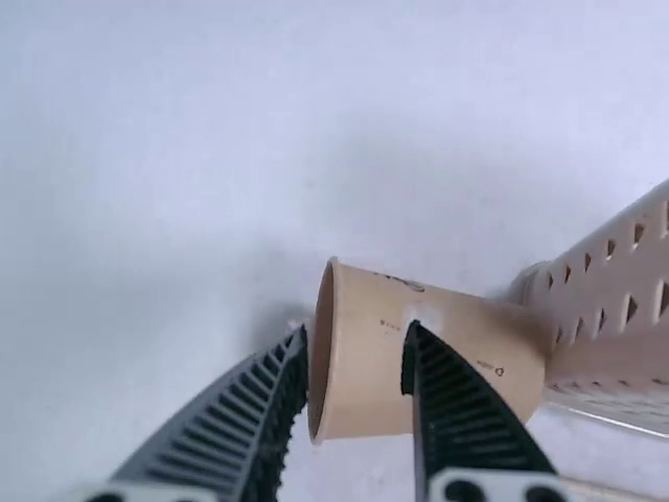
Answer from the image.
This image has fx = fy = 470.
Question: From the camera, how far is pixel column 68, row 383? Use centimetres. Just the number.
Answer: 21.0

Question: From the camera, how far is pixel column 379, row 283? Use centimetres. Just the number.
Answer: 17.9

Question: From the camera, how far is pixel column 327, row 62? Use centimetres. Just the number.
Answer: 25.3

